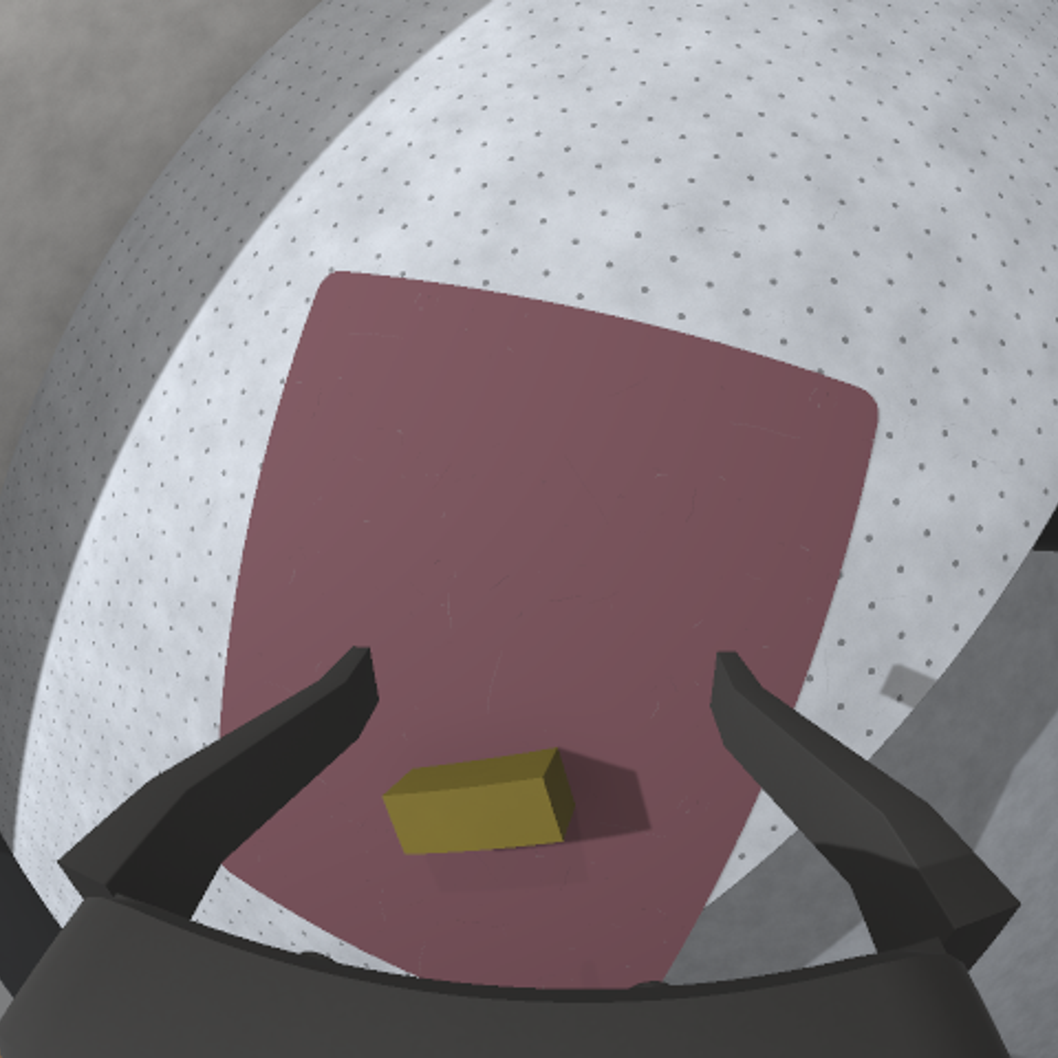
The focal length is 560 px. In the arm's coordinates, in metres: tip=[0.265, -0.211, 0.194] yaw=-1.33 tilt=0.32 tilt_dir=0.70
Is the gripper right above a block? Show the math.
Block: at (481, 803)
Going straight down, the gripper lands at: (608, 598)
Error right in the image ≈ -0.064 m
Error up in the image ≈ -0.110 m
Image right, in the arm's axes = (cos(yaw), sin(yaw)) = (cos(-1.33), sin(-1.33)) = (0.238, -0.971)
Image up, in the arm's axes = (-sin(yaw), cos(yaw)) = (0.971, 0.238)
Move = error right × image right + error up × image up = -0.064 × (0.238, -0.971) + (-0.110) × (0.971, 0.238) = (-0.122, 0.036) m
Goal = tip + move = (0.265, -0.211) + (-0.122, 0.036) = (0.143, -0.175) m
Length of the move = √((-0.122)² + 0.036²) = 0.127 m
Lined up (within 0.02 m)? 0.127 ≥ 0.02, so no
